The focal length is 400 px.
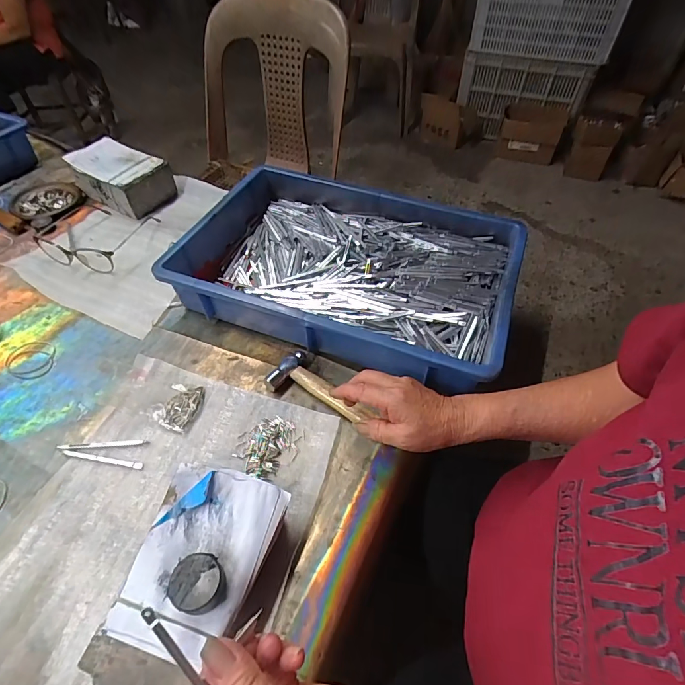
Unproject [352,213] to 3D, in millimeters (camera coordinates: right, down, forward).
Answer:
(16, -204, 641)

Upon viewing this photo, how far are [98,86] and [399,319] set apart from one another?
1793 mm

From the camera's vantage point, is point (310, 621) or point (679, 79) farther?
point (679, 79)

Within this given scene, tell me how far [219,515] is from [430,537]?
0.247 metres

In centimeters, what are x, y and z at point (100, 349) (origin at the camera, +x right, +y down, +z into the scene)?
(-30.7, 0.9, 51.3)

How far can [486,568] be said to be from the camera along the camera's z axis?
0.343m

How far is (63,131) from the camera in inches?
70.98

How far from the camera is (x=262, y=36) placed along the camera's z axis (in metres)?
0.829

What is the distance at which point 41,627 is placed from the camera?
1.081ft

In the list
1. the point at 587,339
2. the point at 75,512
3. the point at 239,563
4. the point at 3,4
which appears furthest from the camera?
the point at 3,4

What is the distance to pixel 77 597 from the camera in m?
0.344

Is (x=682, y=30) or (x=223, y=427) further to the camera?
(x=682, y=30)

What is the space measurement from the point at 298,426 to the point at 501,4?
1515 millimetres

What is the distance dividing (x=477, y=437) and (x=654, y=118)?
1714 millimetres

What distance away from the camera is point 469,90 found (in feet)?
5.030

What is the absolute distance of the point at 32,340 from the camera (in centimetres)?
51.6

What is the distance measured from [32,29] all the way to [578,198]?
6.644 ft

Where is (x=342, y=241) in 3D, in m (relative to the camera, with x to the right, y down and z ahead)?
(0.000, -0.149, 0.594)

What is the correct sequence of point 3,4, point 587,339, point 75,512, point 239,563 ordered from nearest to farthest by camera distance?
1. point 239,563
2. point 75,512
3. point 587,339
4. point 3,4

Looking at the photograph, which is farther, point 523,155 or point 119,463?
point 523,155

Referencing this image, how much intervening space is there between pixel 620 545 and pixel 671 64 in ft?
6.206

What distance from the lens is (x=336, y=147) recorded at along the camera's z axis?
0.952m

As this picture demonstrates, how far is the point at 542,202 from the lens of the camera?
4.943ft
